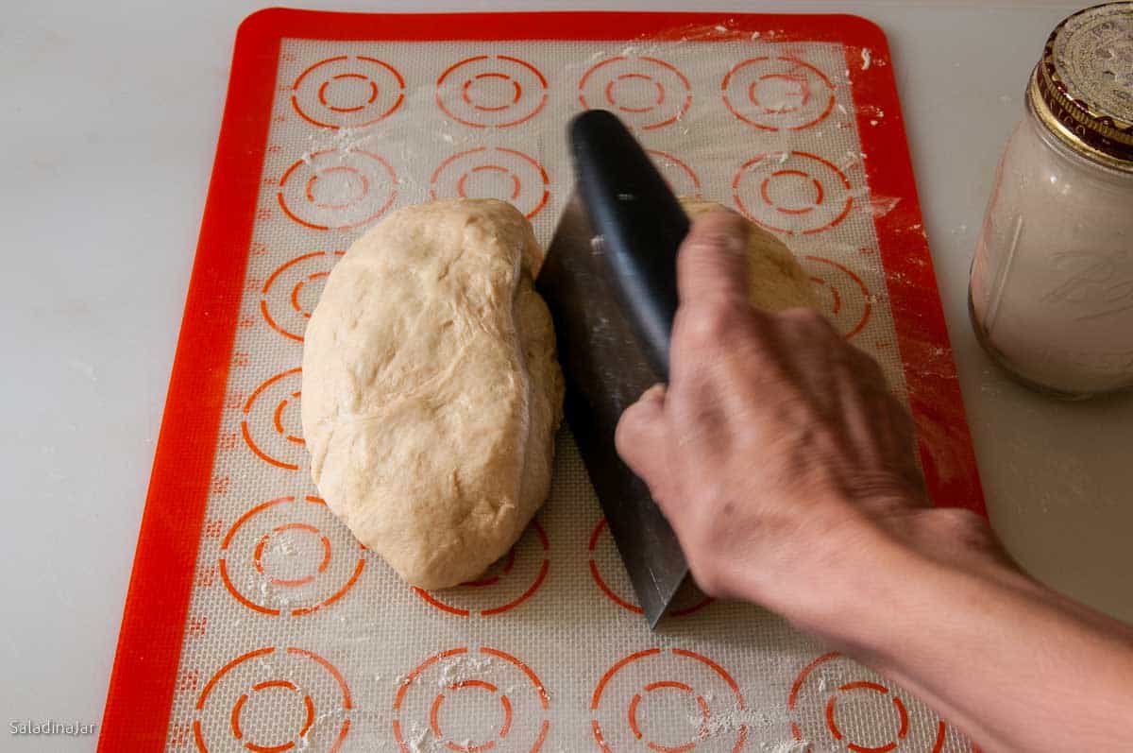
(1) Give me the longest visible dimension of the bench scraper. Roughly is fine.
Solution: around 171 mm
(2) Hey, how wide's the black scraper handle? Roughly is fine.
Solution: around 30 mm
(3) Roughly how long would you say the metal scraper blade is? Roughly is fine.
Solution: around 144 mm
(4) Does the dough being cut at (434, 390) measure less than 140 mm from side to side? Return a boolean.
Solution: true
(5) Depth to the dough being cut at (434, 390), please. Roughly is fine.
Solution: around 509 mm
